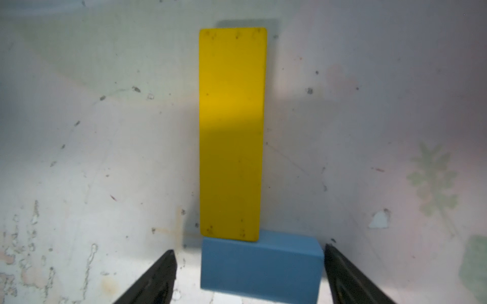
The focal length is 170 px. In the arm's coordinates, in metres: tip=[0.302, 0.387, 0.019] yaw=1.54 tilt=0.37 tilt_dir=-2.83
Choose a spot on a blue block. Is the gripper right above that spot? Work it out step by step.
Blue block: at (261, 266)
Spot straight below the gripper: (245, 253)
Offset right in the image ≈ 0.010 m
Offset up in the image ≈ 0.002 m
Image right, in the arm's axes = (cos(yaw), sin(yaw)) = (cos(1.54), sin(1.54)) = (0.031, 1.000)
Image up, in the arm's axes = (-sin(yaw), cos(yaw)) = (-1.000, 0.031)
Move = offset right · image right + offset up · image up = 0.010 · (0.031, 1.000) + 0.002 · (-1.000, 0.031) = (-0.002, 0.010) m
Goal = tip + move = (0.302, 0.387) + (-0.002, 0.010) = (0.300, 0.397) m
Distance to move = √((-0.002)² + 0.010²) = 0.010 m
Lined up (within 0.02 m)? 0.010 < 0.02, so yes
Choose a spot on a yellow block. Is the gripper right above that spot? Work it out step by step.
Yellow block: at (232, 132)
Spot straight below the gripper: (245, 253)
Offset right in the image ≈ -0.005 m
Offset up in the image ≈ 0.063 m
Image right, in the arm's axes = (cos(yaw), sin(yaw)) = (cos(1.54), sin(1.54)) = (0.031, 1.000)
Image up, in the arm's axes = (-sin(yaw), cos(yaw)) = (-1.000, 0.031)
Move = offset right · image right + offset up · image up = -0.005 · (0.031, 1.000) + 0.063 · (-1.000, 0.031) = (-0.063, -0.003) m
Goal = tip + move = (0.302, 0.387) + (-0.063, -0.003) = (0.239, 0.384) m
Distance to move = √((-0.063)² + (-0.003)²) = 0.063 m
Lined up (within 0.02 m)? 0.063 ≥ 0.02, so no
